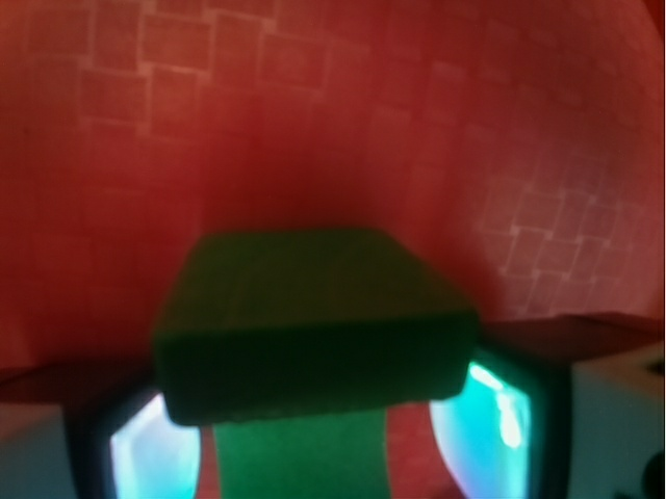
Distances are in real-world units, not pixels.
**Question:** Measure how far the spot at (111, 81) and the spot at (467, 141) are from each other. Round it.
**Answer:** The distance separating the spot at (111, 81) and the spot at (467, 141) is roughly 8 centimeters.

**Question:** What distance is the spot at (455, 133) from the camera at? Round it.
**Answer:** The spot at (455, 133) appears at a camera distance of 8 centimeters.

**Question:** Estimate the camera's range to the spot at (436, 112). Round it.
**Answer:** The spot at (436, 112) lies at roughly 8 centimeters from the camera.

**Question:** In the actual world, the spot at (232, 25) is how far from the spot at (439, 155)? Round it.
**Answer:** The real-world distance between the spot at (232, 25) and the spot at (439, 155) is approximately 5 centimeters.

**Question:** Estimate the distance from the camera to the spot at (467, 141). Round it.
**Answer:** From the lens, the spot at (467, 141) is about 8 centimeters away.

